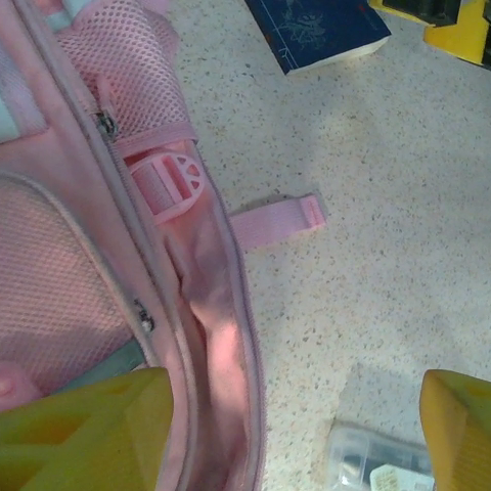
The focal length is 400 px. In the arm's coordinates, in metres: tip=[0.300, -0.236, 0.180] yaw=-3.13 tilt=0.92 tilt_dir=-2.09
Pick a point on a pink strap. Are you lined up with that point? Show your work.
Pink strap: at (265, 225)
Spot straight below the gripper: (174, 377)
Gap right in the picture ≈ 0.077 m
Gap up in the picture ≈ 0.102 m
Picture right, in the arm's axes = (cos(yaw), sin(yaw)) = (cos(-3.13), sin(-3.13)) = (-1.000, -0.012)
Picture up, in the arm's axes = (-sin(yaw), cos(yaw)) = (0.012, -1.000)
Move = gap right * picture right + gap up * picture up = 0.077 * (-1.000, -0.012) + 0.102 * (0.012, -1.000) = (-0.076, -0.103) m
Target = tip + move = (0.300, -0.236) + (-0.076, -0.103) = (0.224, -0.339) m
Length of the move = sqrt((-0.076)^2 + (-0.103)^2) = 0.128 m
Lined up (within 0.02 m)? 0.128 >= 0.02, so no
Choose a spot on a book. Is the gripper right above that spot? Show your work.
Book: at (308, 33)
Spot straight below the gripper: (174, 377)
Gap right in the picture ≈ 0.109 m
Gap up in the picture ≈ 0.284 m
Picture right, in the arm's axes = (cos(yaw), sin(yaw)) = (cos(-3.13), sin(-3.13)) = (-1.000, -0.012)
Picture up, in the arm's axes = (-sin(yaw), cos(yaw)) = (0.012, -1.000)
Move = gap right * picture right + gap up * picture up = 0.109 * (-1.000, -0.012) + 0.284 * (0.012, -1.000) = (-0.106, -0.285) m
Target = tip + move = (0.300, -0.236) + (-0.106, -0.285) = (0.194, -0.521) m
Length of the move = sqrt((-0.106)^2 + (-0.285)^2) = 0.304 m
Lined up (within 0.02 m)? 0.304 >= 0.02, so no
